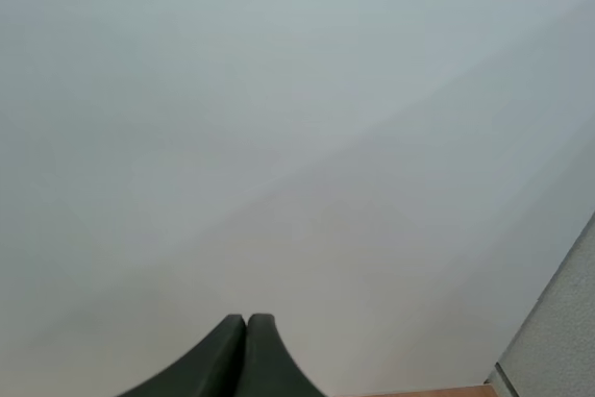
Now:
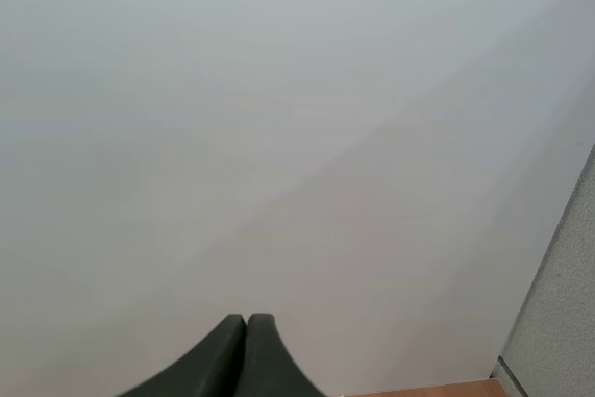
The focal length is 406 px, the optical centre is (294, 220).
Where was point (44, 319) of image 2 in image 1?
[0, 307]
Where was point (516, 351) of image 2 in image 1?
[516, 359]
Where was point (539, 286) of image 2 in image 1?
[550, 294]
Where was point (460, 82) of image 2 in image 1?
[507, 65]
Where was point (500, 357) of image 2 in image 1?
[498, 364]
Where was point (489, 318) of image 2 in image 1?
[493, 324]
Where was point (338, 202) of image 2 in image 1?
[350, 194]
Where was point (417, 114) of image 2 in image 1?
[453, 98]
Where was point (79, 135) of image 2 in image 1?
[44, 95]
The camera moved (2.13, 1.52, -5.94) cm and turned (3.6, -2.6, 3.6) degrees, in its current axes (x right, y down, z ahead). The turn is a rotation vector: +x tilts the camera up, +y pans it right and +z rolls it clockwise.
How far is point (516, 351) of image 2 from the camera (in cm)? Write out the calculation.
Match in image 1: (516, 359)
Lens distortion: small
With the camera's turn undone = (516, 359) rotated by (-3.6, 2.6, -3.6) degrees = (556, 377)
Parallax in x = 556 − 516 = 40 px
Pixels from centre = 556 − 294 = 262 px
Depth = (focal length × move right − pixels from centre × move ahead) ÷ parallax = (406 × 2.13 − 262 × (-5.94)) ÷ 40 = (864.78 − (-1556.28)) ÷ 40 = 2421.06 ÷ 40 = 60.5 cm
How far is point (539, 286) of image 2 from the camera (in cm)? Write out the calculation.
Match in image 1: (550, 294)
Lens distortion: small
With the camera's turn undone = (550, 294) rotated by (-3.6, 2.6, -3.6) degrees = (585, 306)
Parallax in x = 585 − 539 = 46 px
Pixels from centre = 585 − 294 = 291 px
Depth = (focal length × move right − pixels from centre × move ahead) ÷ parallax = (406 × 2.13 − 291 × (-5.94)) ÷ 46 = (864.78 − (-1728.54)) ÷ 46 = 2593.32 ÷ 46 = 56.4 cm
